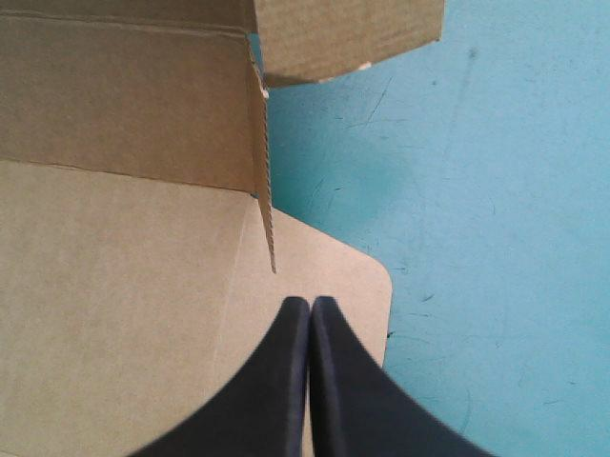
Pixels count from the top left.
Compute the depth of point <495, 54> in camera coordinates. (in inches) Looking through the camera, point <495, 54> is about 13.6 inches away.
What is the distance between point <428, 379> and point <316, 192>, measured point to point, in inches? The 3D distance between point <428, 379> and point <316, 192> comes to 5.4 inches.
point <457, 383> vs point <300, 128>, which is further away In this photo, of point <457, 383> and point <300, 128>, the more distant one is point <300, 128>.
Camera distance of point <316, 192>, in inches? From the viewpoint of this photo, point <316, 192> is 12.8 inches away.
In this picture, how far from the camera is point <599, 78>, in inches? The depth of point <599, 78> is 13.0 inches.
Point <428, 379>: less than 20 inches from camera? yes
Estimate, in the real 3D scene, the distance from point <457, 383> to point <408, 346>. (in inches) In the real scene, point <457, 383> and point <408, 346> are separated by 1.3 inches, point to point.
